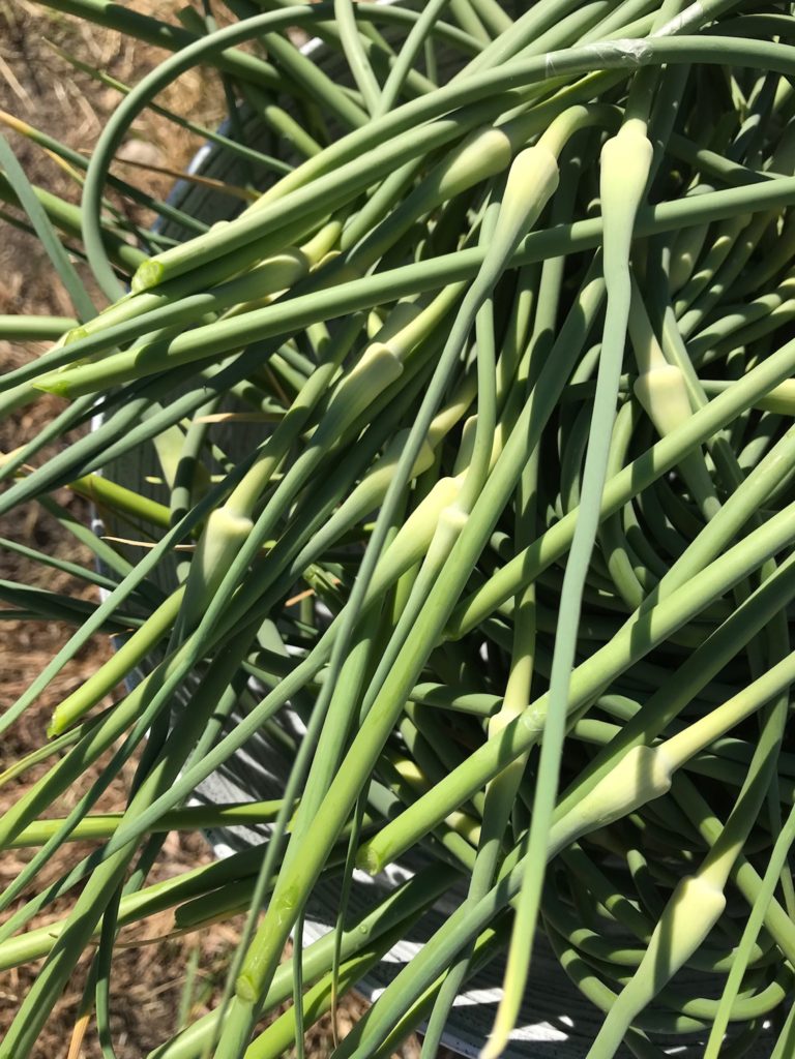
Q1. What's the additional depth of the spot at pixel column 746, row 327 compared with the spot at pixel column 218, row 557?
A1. 0.065 metres

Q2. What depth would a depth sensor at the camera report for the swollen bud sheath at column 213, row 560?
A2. 0.390 metres

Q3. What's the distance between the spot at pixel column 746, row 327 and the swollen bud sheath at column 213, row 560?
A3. 0.180 metres

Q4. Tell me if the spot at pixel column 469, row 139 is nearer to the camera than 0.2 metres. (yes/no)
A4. no

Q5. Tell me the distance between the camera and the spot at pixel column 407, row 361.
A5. 0.411 metres

